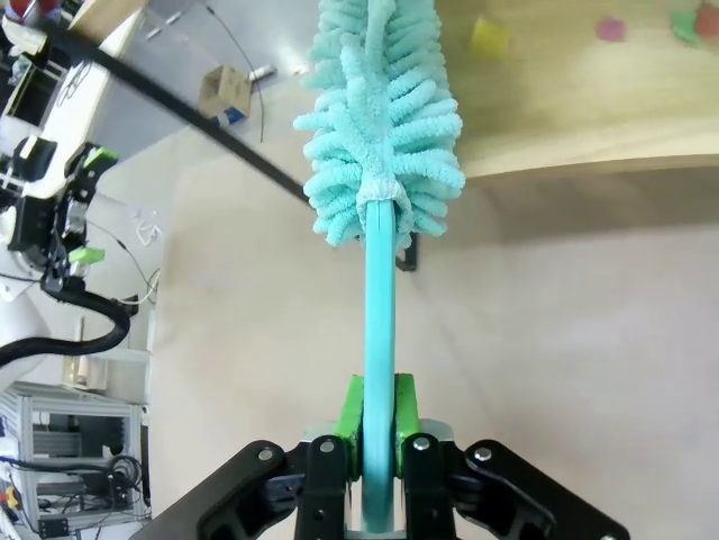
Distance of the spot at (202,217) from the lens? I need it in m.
approximately 0.552 meters
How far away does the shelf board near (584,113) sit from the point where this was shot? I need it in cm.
approximately 18.9 centimeters
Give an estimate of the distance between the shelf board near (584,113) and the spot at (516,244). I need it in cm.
approximately 17.4 centimeters
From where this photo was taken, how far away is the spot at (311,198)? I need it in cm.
approximately 14.7 centimeters
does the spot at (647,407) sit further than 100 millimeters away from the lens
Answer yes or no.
yes
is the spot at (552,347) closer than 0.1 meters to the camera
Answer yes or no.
no
